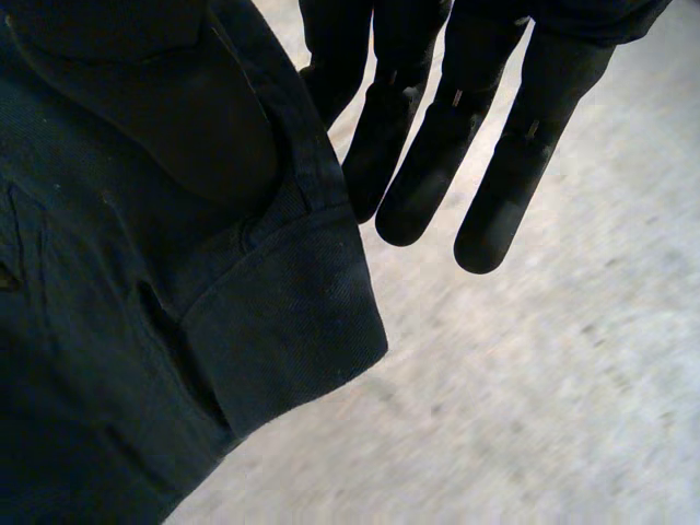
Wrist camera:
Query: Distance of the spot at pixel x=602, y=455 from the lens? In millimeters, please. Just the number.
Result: 548
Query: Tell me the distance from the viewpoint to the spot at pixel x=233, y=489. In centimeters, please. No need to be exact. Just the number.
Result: 47
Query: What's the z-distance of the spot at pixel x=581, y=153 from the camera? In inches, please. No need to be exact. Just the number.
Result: 30
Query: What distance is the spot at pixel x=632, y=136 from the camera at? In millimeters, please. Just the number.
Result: 798
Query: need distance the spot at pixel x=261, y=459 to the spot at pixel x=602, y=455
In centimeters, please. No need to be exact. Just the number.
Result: 43
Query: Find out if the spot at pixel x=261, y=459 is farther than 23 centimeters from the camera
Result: yes
